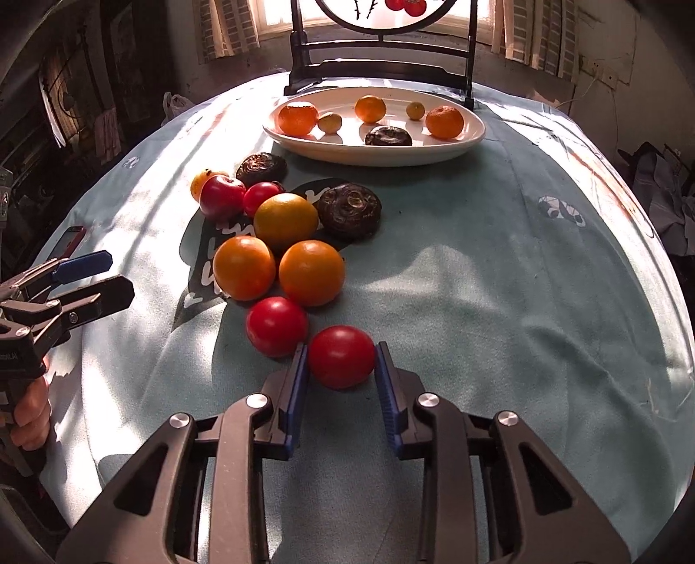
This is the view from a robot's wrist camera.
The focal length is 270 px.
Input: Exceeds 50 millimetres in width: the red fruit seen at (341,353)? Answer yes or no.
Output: No
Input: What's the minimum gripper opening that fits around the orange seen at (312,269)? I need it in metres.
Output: 0.034 metres wide.
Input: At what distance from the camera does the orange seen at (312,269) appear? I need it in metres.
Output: That's 0.134 metres.
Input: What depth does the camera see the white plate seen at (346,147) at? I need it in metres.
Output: Close to 0.189 metres.
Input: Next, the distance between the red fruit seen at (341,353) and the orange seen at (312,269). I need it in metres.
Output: I'd say 0.046 metres.
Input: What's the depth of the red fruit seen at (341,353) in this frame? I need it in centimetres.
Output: 10.9 centimetres, roughly.
